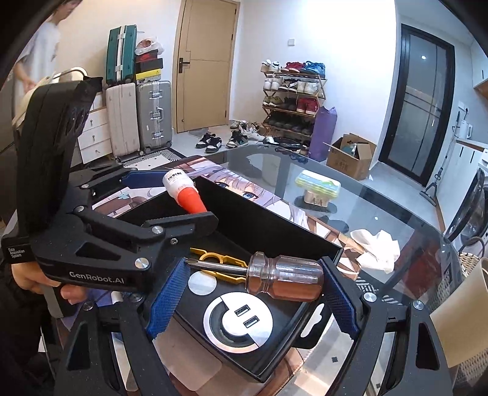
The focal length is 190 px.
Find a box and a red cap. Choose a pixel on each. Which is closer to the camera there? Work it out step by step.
Box: pixel (354, 167), depth ≈ 140.8 cm
Red cap: pixel (188, 198), depth ≈ 14.6 cm
Compare the depths: 14.6 < 140.8
Closer: red cap
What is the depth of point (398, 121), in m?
1.588
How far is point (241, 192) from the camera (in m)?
0.332
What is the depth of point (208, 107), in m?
2.353
